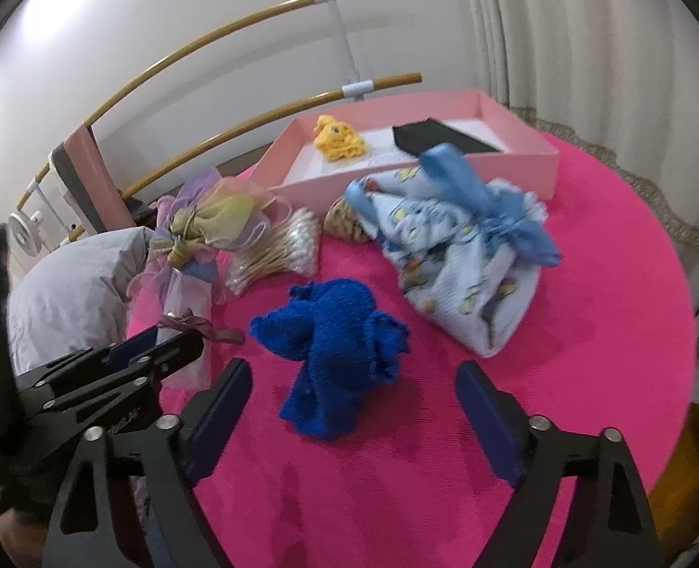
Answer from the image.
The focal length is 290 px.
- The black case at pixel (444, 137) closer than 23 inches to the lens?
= yes
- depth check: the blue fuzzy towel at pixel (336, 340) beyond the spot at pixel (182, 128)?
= no
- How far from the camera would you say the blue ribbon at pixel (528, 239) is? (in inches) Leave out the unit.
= 4.5
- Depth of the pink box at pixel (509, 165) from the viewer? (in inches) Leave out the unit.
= 7.3
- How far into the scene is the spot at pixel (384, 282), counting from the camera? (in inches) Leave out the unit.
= 7.5
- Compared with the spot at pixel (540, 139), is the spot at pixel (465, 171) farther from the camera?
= no
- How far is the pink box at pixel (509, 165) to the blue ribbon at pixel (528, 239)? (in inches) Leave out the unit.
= 4.2
